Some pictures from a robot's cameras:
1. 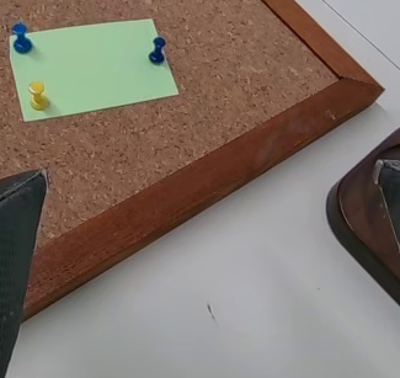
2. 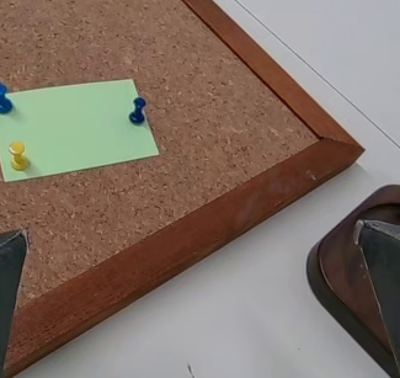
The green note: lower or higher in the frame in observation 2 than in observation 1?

Lower

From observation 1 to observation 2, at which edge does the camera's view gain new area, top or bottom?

Top

